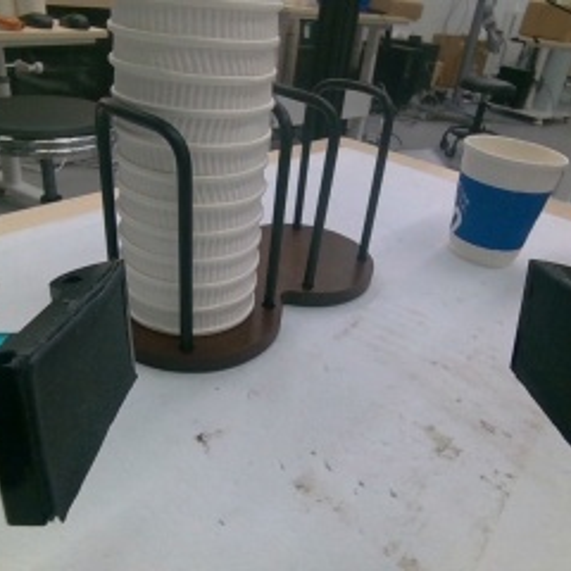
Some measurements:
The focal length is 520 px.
How much length does the cup seen at 510,170 have? Use mm. Answer: 109 millimetres
